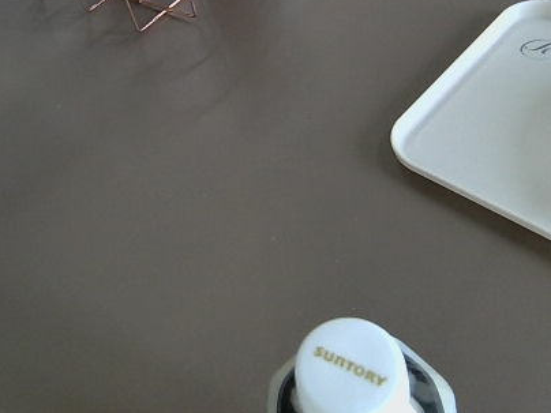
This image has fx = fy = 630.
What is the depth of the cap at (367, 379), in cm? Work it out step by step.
Physical span ~ 3.0 cm
Opposite edges: (296, 387), (407, 376)
Span in pixels = sqrt((407 - 296)**2 + (387 - 376)**2) = 112 px
Distance = focal length * physical span / span in pixels = 630 * 3.0 / 112 = 16.9 cm
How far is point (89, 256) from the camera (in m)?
0.480
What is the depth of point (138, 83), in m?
0.609
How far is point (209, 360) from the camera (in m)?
0.404
